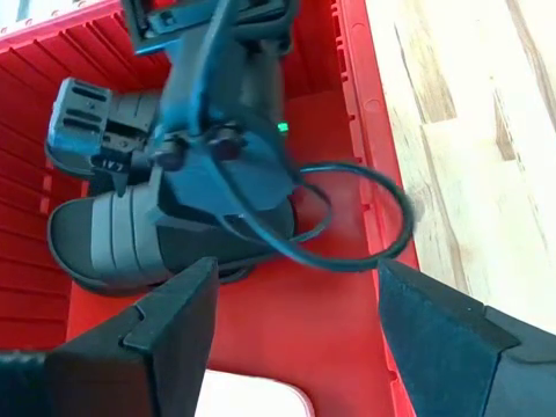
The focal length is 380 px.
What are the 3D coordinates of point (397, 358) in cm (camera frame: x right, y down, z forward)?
(3.0, 3.7, 9.3)

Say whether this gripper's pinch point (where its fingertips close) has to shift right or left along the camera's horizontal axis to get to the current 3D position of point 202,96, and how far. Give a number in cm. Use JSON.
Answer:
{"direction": "left", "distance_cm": 4.1}

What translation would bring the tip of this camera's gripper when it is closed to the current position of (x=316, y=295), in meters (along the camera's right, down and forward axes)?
(0.035, 0.075, 0.300)

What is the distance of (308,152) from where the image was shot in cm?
45.8

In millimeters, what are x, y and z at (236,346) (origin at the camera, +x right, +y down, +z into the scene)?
(-46, 154, 414)

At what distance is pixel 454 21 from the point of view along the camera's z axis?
47.5 cm

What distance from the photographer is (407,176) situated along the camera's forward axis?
1.405 feet

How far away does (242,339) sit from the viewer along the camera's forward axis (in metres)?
0.415

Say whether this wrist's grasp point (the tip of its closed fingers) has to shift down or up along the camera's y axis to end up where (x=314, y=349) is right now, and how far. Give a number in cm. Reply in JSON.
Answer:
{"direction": "down", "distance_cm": 12.8}

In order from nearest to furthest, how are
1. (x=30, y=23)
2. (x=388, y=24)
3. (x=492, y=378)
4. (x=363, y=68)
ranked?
1. (x=492, y=378)
2. (x=363, y=68)
3. (x=30, y=23)
4. (x=388, y=24)

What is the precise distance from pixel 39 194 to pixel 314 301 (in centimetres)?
35.6

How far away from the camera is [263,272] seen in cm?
43.3

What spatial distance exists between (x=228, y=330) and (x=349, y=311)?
136mm

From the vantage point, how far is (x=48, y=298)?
1.443ft

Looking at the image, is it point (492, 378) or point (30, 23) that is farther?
point (30, 23)

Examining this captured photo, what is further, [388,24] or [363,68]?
[388,24]

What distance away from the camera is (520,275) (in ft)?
1.210

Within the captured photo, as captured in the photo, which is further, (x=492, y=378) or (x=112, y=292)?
(x=112, y=292)

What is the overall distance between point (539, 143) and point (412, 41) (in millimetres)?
195

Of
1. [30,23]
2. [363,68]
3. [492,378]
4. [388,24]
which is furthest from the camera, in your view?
[388,24]

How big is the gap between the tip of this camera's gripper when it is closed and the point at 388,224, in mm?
115

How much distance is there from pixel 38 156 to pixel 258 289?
1.048 feet

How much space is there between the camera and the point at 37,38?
0.362 meters

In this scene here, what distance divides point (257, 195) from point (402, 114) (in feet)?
1.004

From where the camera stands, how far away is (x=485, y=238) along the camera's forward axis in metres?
0.387

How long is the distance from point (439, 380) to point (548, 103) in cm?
45.2

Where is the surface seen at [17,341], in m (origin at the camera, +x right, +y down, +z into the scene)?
(-0.283, 0.144, 0.396)
